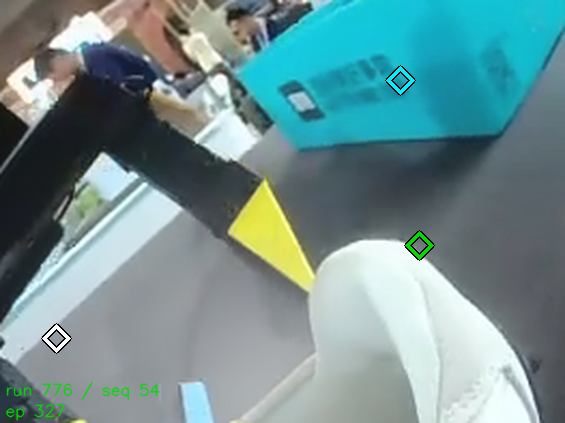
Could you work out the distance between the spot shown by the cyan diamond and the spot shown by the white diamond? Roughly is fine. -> approximately 0.64 m
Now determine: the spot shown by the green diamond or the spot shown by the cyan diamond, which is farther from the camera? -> the spot shown by the cyan diamond
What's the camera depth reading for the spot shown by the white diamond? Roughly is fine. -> approximately 0.66 m
